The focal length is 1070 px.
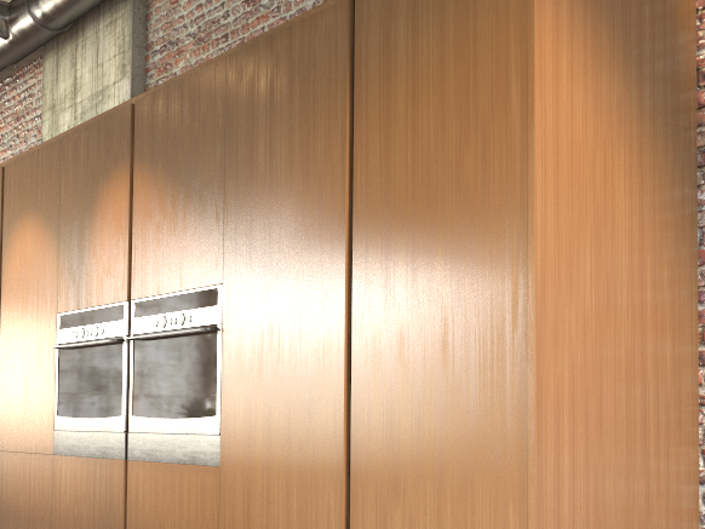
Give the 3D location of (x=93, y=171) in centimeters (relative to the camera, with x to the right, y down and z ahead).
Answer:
(-139, -50, 582)

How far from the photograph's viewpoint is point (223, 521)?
4512mm

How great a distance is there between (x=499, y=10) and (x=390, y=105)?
0.56m

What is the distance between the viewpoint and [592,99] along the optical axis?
11.7ft

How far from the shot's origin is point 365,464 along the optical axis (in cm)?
382

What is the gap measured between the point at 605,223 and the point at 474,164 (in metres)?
0.47

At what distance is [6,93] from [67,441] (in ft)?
15.2

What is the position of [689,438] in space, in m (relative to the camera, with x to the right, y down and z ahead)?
(1.18, 0.61, 3.71)

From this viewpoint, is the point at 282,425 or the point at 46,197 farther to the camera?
the point at 46,197

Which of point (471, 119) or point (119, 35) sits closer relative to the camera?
point (471, 119)

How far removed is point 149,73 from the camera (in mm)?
7417

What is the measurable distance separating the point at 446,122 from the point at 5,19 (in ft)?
17.8

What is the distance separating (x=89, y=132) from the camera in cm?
591

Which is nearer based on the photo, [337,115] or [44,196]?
[337,115]

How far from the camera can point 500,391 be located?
3.34 meters

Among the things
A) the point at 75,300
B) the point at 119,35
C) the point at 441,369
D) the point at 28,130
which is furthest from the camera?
the point at 28,130

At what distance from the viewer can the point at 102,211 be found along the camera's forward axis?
5698mm

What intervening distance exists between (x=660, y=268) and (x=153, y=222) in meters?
2.55

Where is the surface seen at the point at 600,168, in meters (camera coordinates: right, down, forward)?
(0.80, -0.31, 3.54)

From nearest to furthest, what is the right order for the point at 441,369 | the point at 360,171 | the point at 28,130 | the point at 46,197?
the point at 441,369, the point at 360,171, the point at 46,197, the point at 28,130

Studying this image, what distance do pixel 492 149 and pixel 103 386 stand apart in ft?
9.37

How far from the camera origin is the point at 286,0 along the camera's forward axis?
243 inches

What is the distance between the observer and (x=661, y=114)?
3.79m
